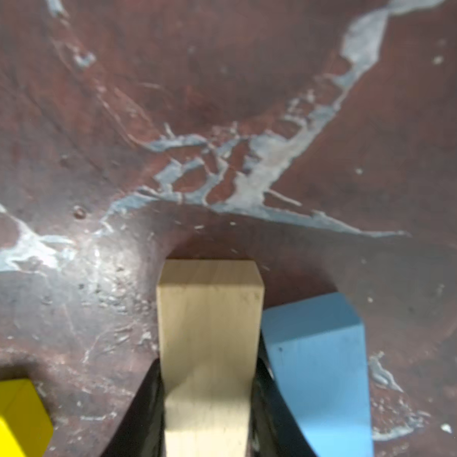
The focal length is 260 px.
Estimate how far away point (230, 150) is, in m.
0.07
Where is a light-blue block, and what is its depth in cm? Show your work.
Position in the image: (314, 329)
Endpoints: (280, 391), (367, 371)
Size in the image = √((367 − 280)² + (391 − 371)²) = 89 px
Real size ≈ 2.7 cm
Distance from the camera = focal length × real size ÷ size in the image = 260 × 2.7 ÷ 89 = 7.9 cm
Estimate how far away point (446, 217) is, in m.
0.08
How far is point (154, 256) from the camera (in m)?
0.08
